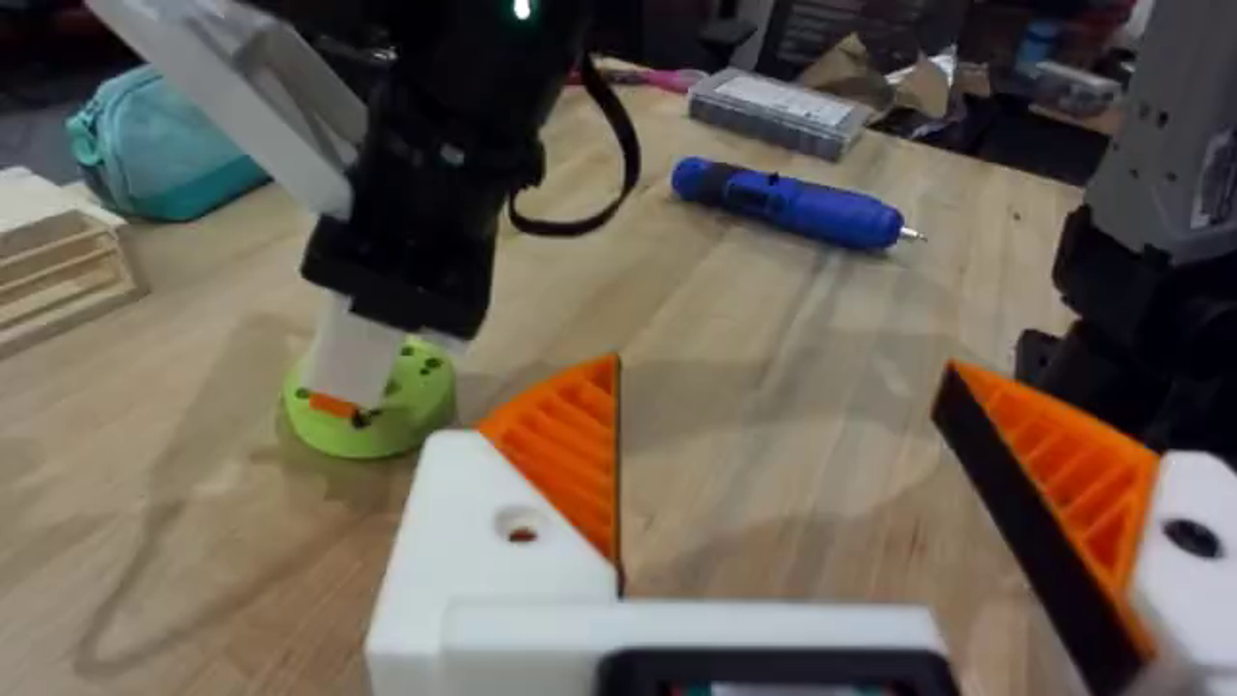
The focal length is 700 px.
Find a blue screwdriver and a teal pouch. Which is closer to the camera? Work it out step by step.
Blue screwdriver: pixel (835, 215), depth ≈ 59.7 cm
Teal pouch: pixel (165, 167), depth ≈ 50.4 cm
Compare the depths: 50.4 < 59.7
Answer: teal pouch
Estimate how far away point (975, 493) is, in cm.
40.1
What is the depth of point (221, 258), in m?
0.495
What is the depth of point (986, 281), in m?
0.609
